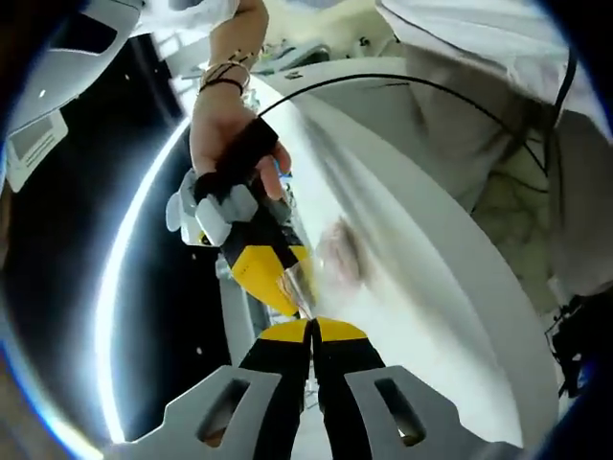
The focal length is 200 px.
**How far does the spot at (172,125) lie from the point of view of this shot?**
Somewhere near 382.9 cm.

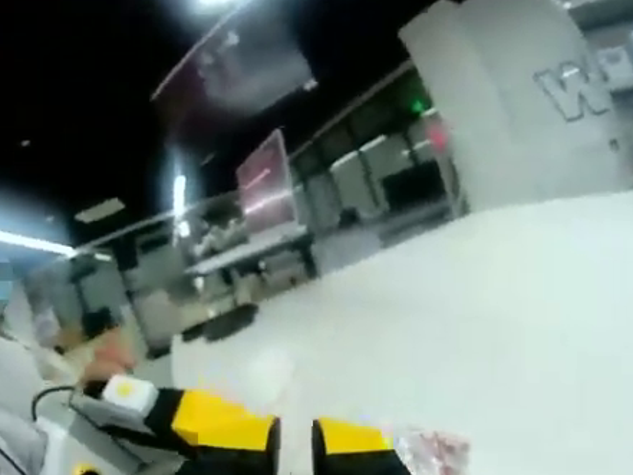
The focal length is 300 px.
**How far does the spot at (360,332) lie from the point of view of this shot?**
Somewhere near 35.6 cm.

